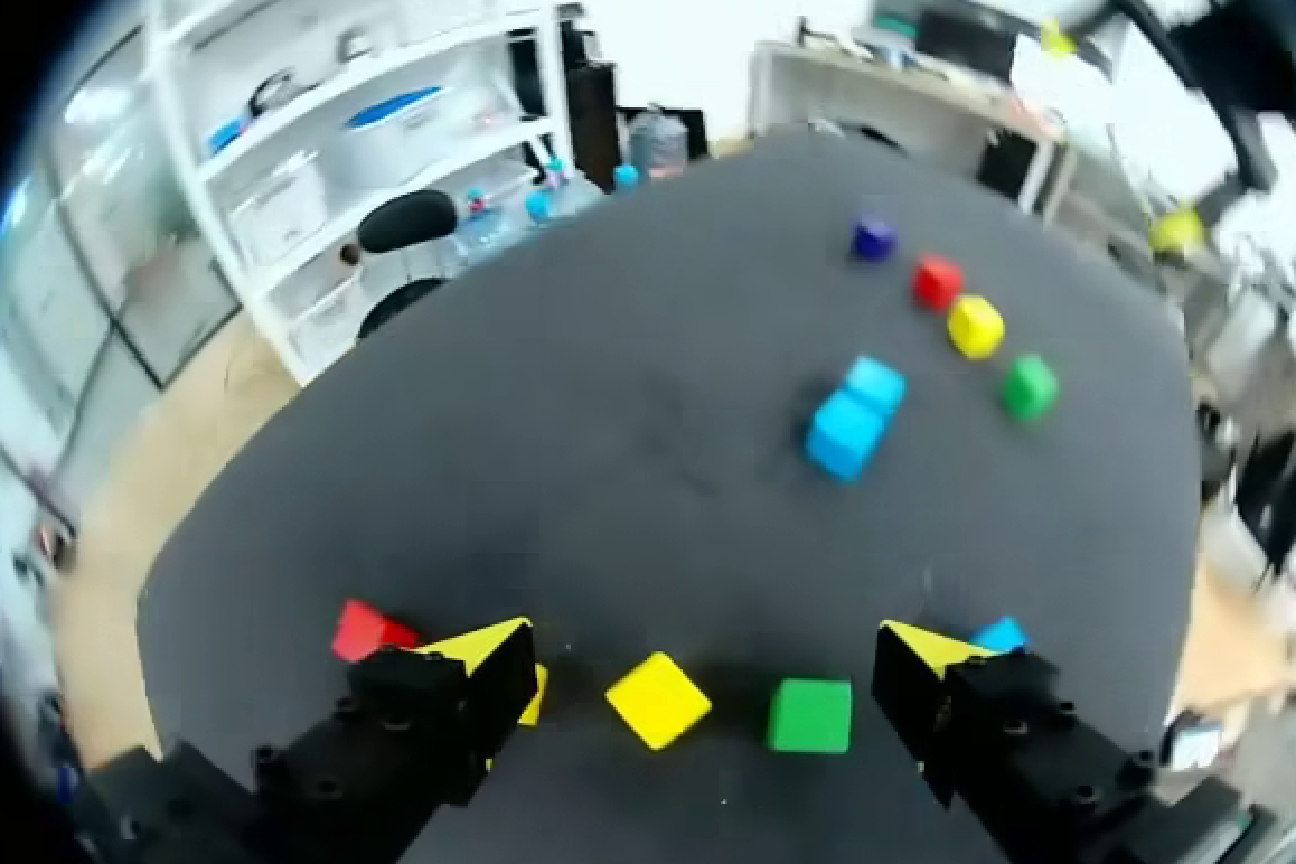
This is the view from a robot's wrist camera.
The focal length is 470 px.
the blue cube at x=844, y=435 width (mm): 35
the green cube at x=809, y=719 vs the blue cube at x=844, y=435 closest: green cube
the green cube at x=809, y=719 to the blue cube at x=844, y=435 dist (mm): 145
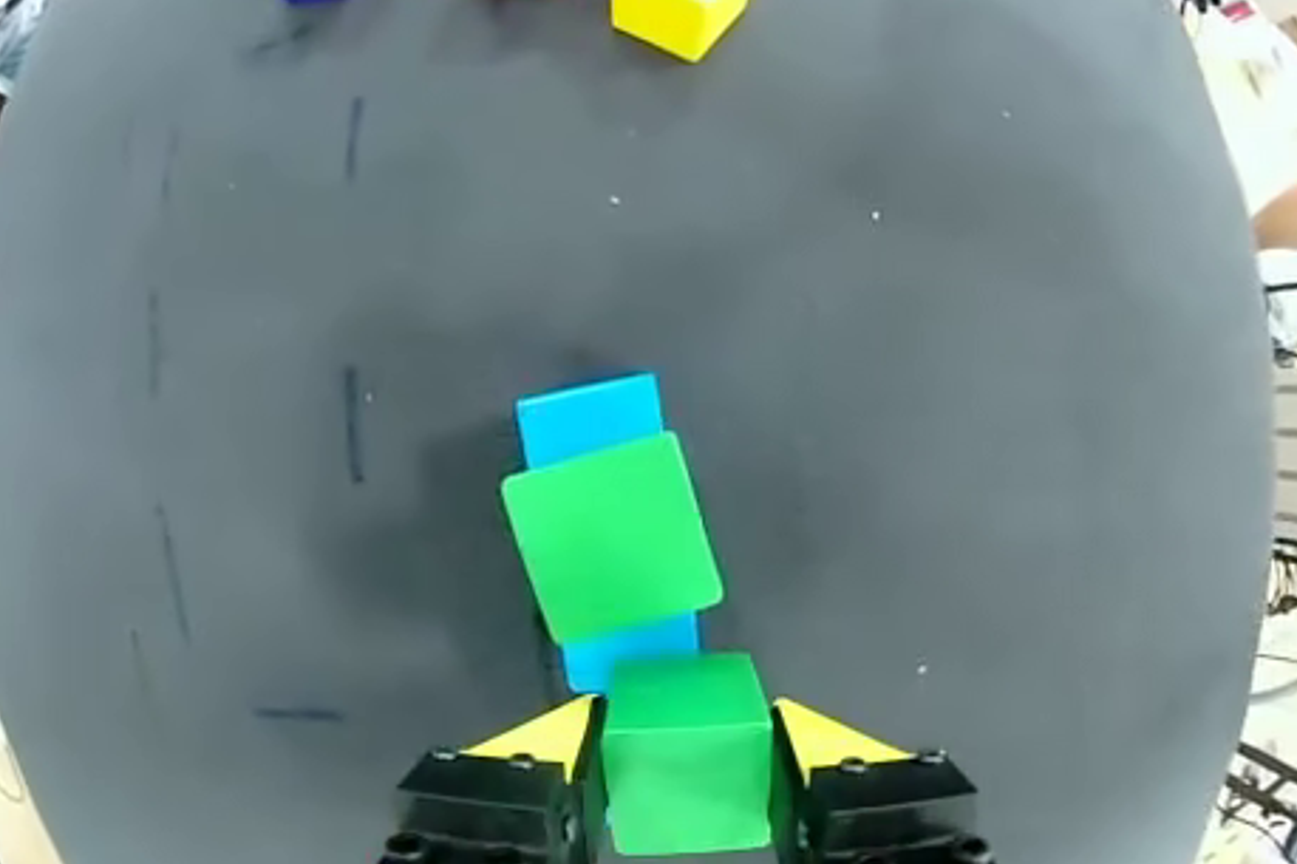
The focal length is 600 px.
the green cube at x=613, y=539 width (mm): 29
